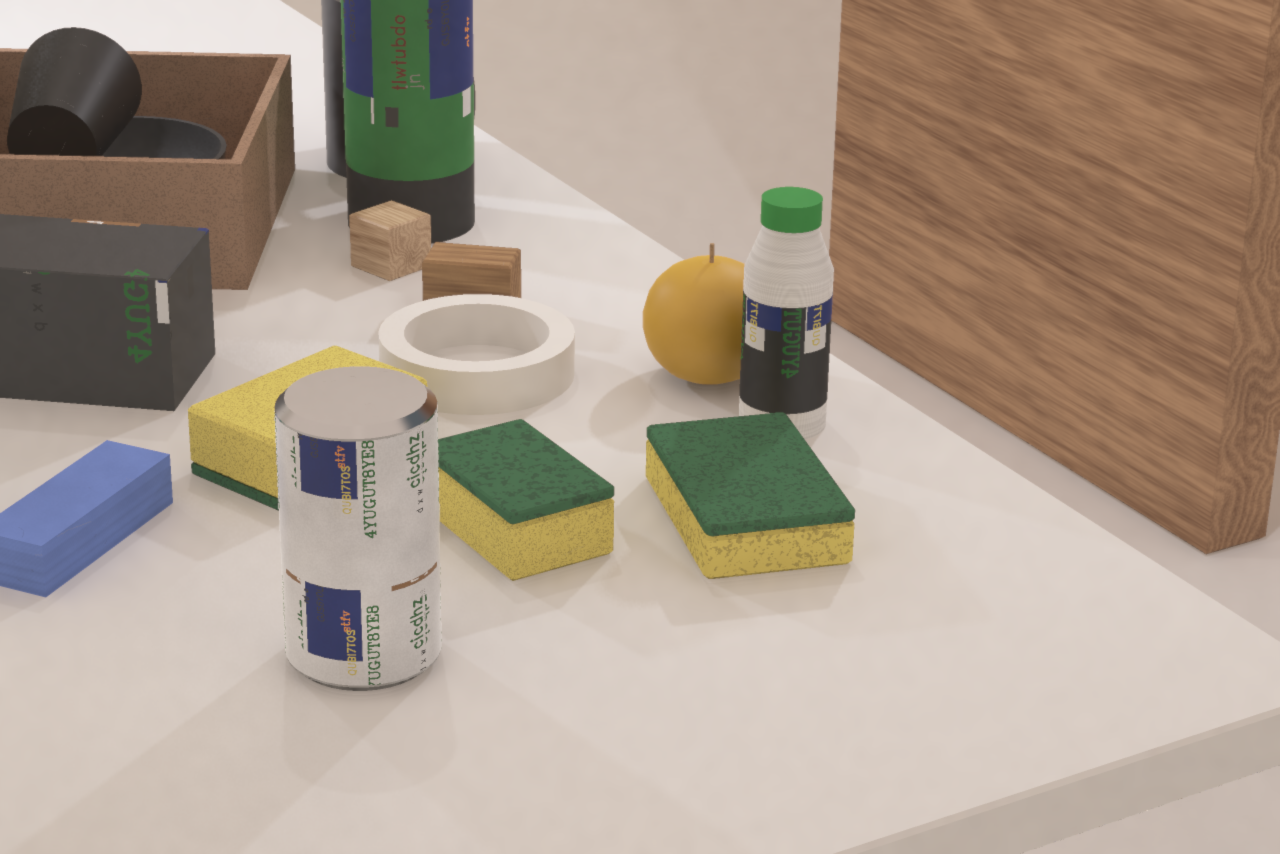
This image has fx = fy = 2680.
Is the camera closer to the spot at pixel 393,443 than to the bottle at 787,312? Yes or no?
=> Yes
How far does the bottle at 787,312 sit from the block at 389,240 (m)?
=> 0.30
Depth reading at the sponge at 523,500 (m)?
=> 1.20
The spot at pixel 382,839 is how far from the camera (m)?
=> 1.02
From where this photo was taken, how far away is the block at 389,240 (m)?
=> 1.51
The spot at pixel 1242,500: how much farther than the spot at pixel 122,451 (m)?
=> 1.31
